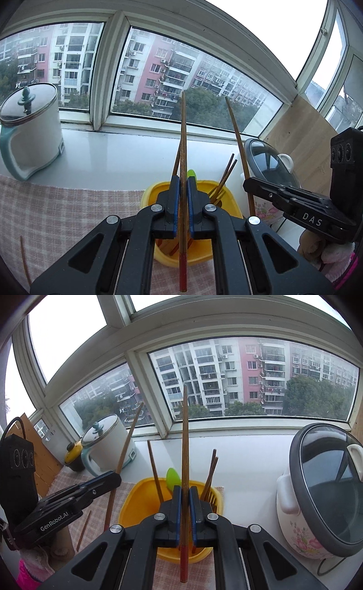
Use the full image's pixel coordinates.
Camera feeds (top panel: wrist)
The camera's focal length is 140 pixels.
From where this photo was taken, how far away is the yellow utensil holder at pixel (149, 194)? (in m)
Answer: 0.166 m
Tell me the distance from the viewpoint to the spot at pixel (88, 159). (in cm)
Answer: 30.4 cm
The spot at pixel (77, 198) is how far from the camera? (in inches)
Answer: 8.8 in
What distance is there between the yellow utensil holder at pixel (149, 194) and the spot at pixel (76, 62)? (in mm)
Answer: 400 mm
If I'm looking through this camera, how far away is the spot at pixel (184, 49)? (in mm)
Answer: 344 mm
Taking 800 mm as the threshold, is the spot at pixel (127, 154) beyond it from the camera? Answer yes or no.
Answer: no
